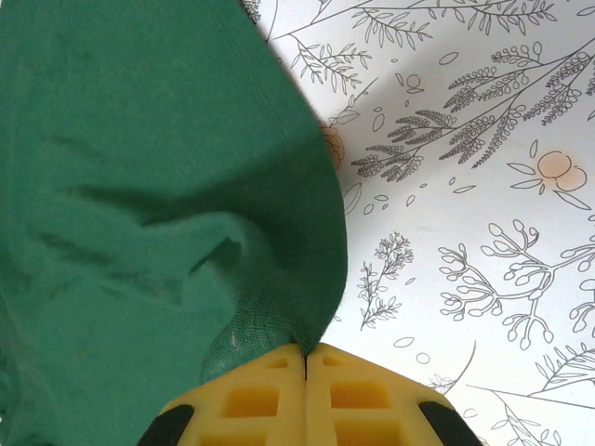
What's the difference between how far the point at (350, 334) is and how far the point at (461, 88) is from the camera? Use m.

0.042 metres

Quick one: depth of the point at (337, 124)? Use m.

0.186 metres

how far behind the point at (379, 260), depth-wise, is the point at (152, 403)? Use m.

0.104 metres

The point at (350, 334) is how far from the point at (337, 124)? Use m.

0.111 metres

Guess how far the point at (200, 316) is from the lens. Use m.

0.247 metres

I want to know how far the point at (89, 417) is from the camera. Use m.

0.337 metres

